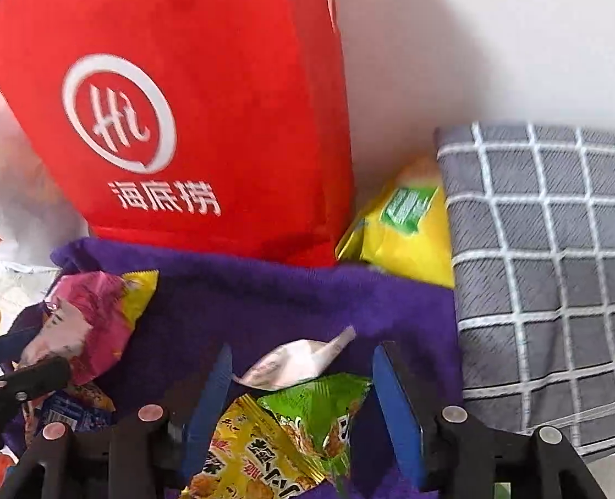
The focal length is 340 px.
Please tell me the depth of the small pale pink packet @ x=296, y=361 as seen from the camera. About 17.4 cm
Is the green packet @ x=324, y=410 out past 9.5 cm from the camera? (Y/N) Y
Seen from the camera, which is farther off, the yellow packet @ x=252, y=465 or pixel x=275, y=7? The yellow packet @ x=252, y=465
Need depth of pixel x=456, y=365 from the camera. About 16.8 cm
What's the camera depth reading for pixel x=188, y=314? About 24.6 cm
how far behind pixel x=210, y=20, depth-wise, is pixel x=212, y=226? About 10.8 cm
How far off is pixel x=57, y=210 from whoever took this picture? About 26.4 cm
distance camera pixel x=115, y=211 About 24.0 cm
